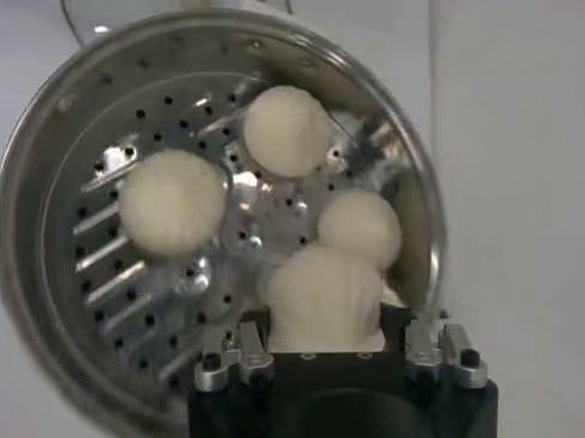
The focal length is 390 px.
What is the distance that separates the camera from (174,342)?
295 millimetres

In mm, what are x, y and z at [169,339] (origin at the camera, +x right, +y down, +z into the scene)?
(-91, 90, 293)

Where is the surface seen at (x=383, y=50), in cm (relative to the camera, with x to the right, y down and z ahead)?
(14.1, -26.1, 60.6)

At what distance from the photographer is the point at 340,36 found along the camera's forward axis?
584 millimetres

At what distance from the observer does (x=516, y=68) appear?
1.581 feet

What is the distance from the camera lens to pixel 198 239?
0.277m

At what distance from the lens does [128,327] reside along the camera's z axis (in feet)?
0.937

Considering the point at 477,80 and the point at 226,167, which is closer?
the point at 226,167

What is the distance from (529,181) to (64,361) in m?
0.475

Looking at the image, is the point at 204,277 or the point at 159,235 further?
the point at 204,277

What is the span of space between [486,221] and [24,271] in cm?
48.2

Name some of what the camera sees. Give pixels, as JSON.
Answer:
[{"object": "smooth cream baozi", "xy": [324, 298]}]

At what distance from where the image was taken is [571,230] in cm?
38.7

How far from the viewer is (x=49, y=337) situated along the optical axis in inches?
9.07

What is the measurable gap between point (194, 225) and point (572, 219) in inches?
14.64

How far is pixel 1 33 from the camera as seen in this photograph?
44.8cm

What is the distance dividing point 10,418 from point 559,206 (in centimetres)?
58.5

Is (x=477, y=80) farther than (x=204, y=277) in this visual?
Yes
